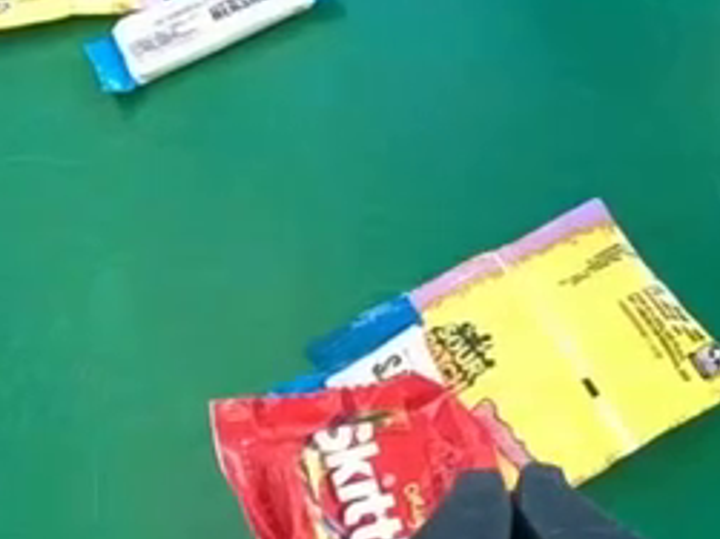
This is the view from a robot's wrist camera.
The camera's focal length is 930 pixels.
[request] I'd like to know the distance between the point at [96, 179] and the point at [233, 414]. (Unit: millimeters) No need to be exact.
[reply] 128 millimeters
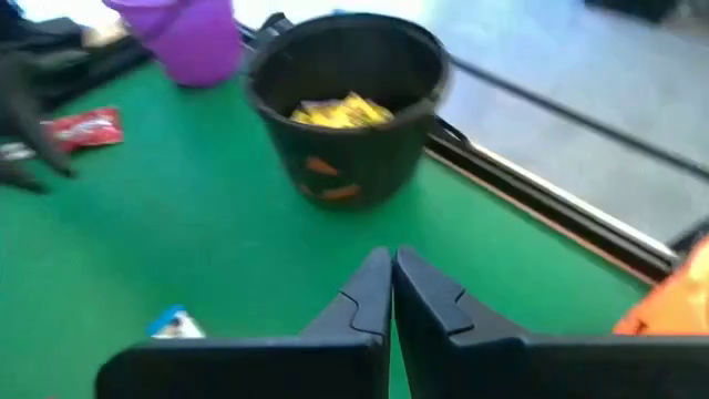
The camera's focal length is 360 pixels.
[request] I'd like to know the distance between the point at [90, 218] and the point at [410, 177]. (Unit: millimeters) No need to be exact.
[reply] 348 millimeters
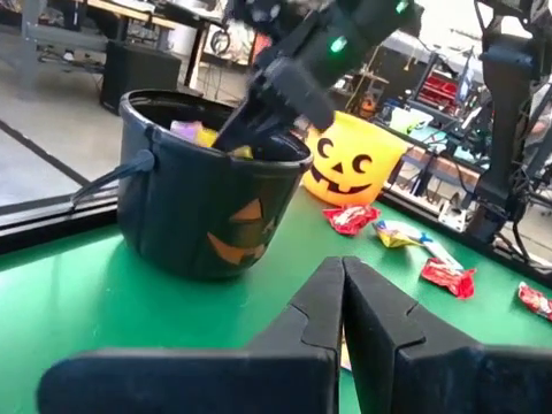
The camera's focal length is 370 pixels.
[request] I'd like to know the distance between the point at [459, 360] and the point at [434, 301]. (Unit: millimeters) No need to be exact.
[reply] 465 millimeters
